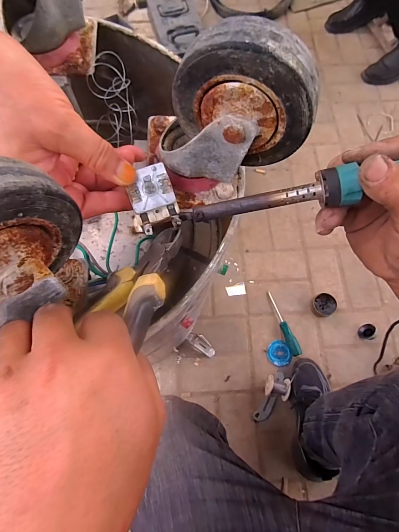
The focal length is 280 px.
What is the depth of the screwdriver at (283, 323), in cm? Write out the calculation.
Edge pixels: (267, 291), (298, 356)
Actual span across the line of sight ≈ 20.3 cm
Span in the image = √((298 - 267)² + (356 - 291)²) = 72 px
Depth = focal length × actual span / span in the image = 280 × 20.3 / 72 = 78.9 cm
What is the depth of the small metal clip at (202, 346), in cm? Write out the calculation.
Edge pixels: (189, 333), (213, 356)
Actual span across the line of sight ≈ 9.2 cm
Span in the image = √((213 - 189)² + (356 - 333)²) = 33 px
Depth = focal length × actual span / span in the image = 280 × 9.2 / 33 = 78.1 cm
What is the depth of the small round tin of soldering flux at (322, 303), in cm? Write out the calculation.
Edge pixels: (311, 305), (337, 305)
Actual span across the line of sight ≈ 7.5 cm
Span in the image = 337 - 311 = 26 px
Depth = focal length × actual span / span in the image = 280 × 7.5 / 26 = 80.8 cm
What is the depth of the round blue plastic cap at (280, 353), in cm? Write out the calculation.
Edge pixels: (279, 339), (279, 367)
Actual span across the line of sight ≈ 7.7 cm
Span in the image = 367 - 339 = 28 px
Depth = focal length × actual span / span in the image = 280 × 7.7 / 28 = 77.0 cm
